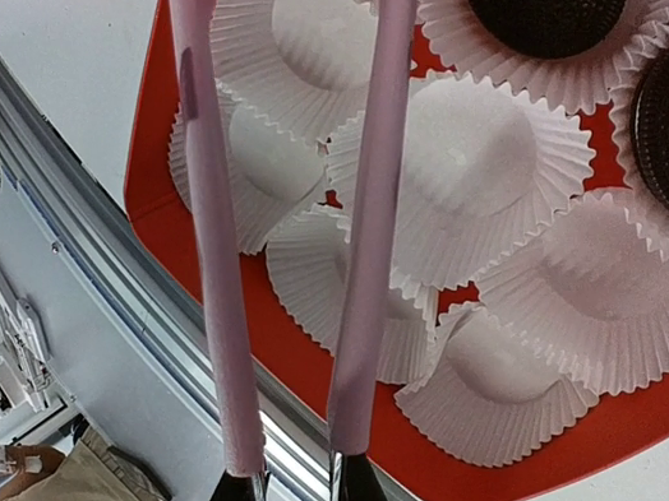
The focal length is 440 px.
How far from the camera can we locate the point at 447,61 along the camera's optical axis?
10.7 cm

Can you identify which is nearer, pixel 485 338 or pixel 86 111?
pixel 485 338

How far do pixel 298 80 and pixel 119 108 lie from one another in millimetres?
149

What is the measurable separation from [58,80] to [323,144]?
0.250m

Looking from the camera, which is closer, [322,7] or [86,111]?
[322,7]

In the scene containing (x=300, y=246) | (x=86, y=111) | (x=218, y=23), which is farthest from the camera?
(x=86, y=111)

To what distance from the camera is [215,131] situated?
0.073m

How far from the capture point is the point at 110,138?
0.250 metres

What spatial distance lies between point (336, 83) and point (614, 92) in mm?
90

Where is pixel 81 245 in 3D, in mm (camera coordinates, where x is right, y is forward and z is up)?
(-209, 322, 3)

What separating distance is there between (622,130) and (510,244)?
0.143 feet

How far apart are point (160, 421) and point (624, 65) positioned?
460 millimetres

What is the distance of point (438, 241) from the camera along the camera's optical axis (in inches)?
5.39

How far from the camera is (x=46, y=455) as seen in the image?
2.514 feet

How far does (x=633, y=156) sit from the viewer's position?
0.092 metres

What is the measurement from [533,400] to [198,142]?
0.155 m

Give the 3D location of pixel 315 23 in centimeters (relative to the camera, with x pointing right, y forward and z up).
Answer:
(-0.5, 13.7, 7.8)

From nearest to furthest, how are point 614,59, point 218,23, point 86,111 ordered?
point 614,59
point 218,23
point 86,111

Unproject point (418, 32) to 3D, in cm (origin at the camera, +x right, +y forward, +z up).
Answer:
(2.4, 10.8, 5.9)

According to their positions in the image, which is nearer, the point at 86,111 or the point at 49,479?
the point at 86,111

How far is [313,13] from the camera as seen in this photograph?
136mm

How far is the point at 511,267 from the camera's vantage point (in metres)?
0.132

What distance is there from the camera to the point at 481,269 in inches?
4.86
